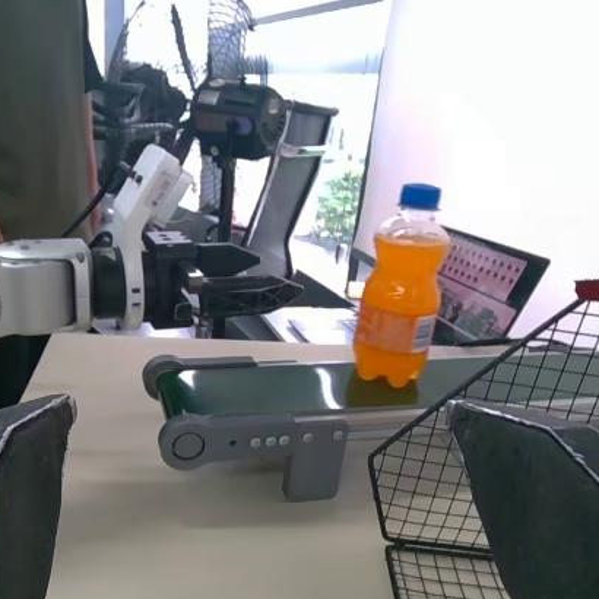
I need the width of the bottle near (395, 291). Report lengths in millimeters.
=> The true width of the bottle near (395, 291) is 57 mm.
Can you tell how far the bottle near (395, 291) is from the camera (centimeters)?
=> The bottle near (395, 291) is at a depth of 44.3 cm.
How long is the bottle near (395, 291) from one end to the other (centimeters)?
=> The maximum extent of the bottle near (395, 291) is roughly 15.6 cm.
